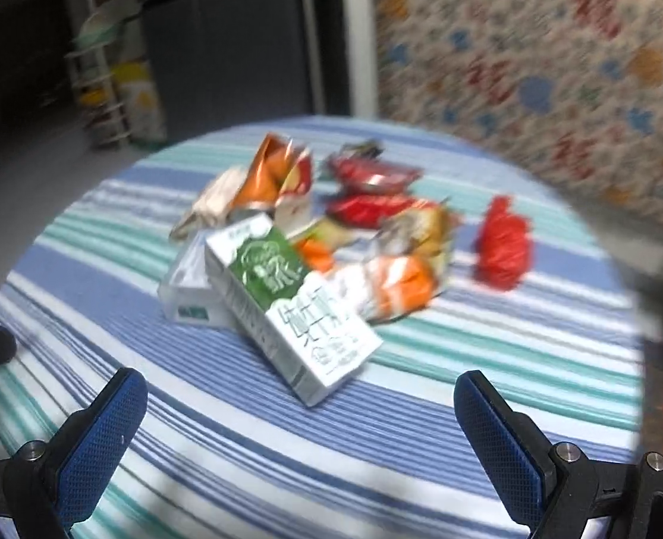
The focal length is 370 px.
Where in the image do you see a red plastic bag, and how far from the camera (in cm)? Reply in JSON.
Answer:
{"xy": [501, 246], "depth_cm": 27.7}

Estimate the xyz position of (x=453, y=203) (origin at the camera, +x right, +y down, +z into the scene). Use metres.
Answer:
(0.133, -0.070, 0.377)

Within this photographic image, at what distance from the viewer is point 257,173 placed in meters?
0.293

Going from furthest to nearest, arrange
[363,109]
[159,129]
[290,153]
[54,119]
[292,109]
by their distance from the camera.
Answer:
[54,119] → [159,129] → [292,109] → [363,109] → [290,153]

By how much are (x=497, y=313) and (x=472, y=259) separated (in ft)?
0.213

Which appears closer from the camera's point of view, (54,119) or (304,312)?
(304,312)

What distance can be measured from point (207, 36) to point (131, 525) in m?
1.351

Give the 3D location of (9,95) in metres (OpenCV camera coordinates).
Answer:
(-4.103, -2.287, 2.926)

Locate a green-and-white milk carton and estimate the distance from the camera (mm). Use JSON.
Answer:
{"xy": [296, 315], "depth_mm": 186}

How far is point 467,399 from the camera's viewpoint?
0.101m

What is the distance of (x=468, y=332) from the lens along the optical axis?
251 mm

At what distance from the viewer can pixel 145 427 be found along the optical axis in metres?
0.198

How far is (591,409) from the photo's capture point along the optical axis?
19.2cm

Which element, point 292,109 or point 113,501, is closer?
point 113,501

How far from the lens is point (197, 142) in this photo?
543mm

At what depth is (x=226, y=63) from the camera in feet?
3.534

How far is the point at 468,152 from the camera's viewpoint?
474mm

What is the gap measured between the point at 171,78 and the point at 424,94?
1.067 meters

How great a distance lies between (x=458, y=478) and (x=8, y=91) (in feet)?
18.220

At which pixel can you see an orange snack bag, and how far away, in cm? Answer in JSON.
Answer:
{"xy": [272, 172], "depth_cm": 29.7}
